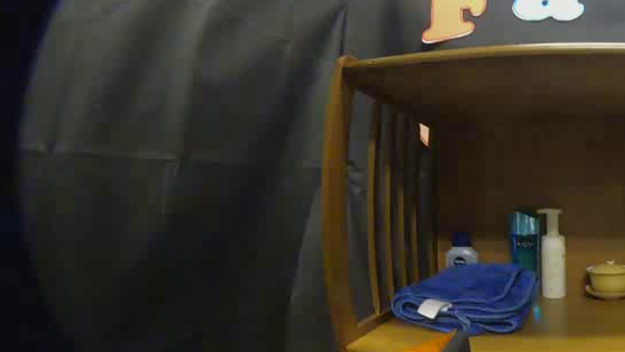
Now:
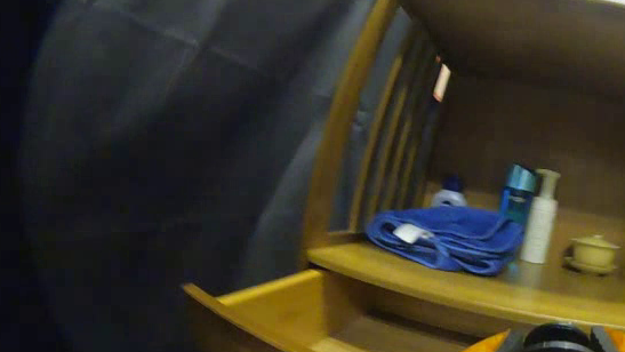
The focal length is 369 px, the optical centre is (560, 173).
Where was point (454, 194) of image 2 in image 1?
[464, 250]
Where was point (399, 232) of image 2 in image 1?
[421, 309]
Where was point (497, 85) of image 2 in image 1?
[477, 128]
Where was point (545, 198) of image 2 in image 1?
[552, 236]
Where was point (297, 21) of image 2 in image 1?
[266, 99]
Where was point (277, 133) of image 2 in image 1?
[281, 212]
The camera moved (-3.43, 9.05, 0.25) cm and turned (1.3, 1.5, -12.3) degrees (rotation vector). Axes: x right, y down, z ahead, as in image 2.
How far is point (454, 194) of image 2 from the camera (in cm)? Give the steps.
In image 1: (464, 250)
Lens distortion: too large to triangulate
Depth ~ 66.7 cm
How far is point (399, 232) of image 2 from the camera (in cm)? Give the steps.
In image 1: (421, 309)
Lens distortion: too large to triangulate
Depth ~ 44.4 cm
